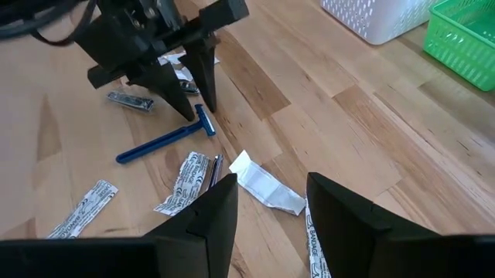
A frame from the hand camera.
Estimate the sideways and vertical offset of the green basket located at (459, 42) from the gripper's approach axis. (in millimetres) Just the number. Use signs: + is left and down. [-214, -59]
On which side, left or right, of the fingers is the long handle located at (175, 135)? left
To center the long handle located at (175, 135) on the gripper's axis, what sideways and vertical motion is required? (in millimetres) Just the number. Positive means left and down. [99, 42]
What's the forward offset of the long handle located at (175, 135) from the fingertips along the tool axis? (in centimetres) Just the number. 17.7
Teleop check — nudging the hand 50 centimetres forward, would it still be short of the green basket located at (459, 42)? no
